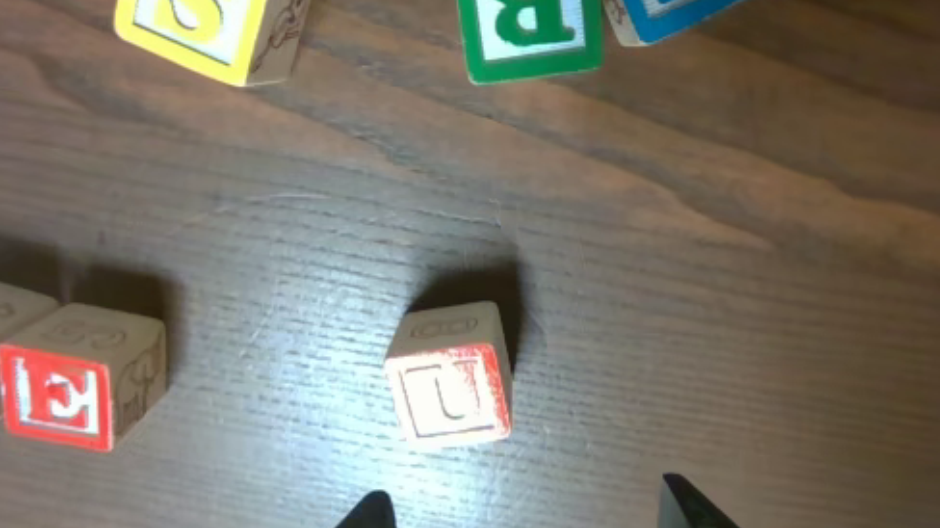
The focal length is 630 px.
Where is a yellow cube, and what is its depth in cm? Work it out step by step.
Location: (214, 14)
Opposite edges: (116, 25), (303, 25)
Size in the image = 303 - 116 = 187 px
True size ≈ 4.1 cm
Distance = focal length * true size / size in the image = 630 * 4.1 / 187 = 13.8 cm
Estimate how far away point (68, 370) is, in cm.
16.8
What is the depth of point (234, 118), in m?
0.172
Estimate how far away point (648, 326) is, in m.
0.194
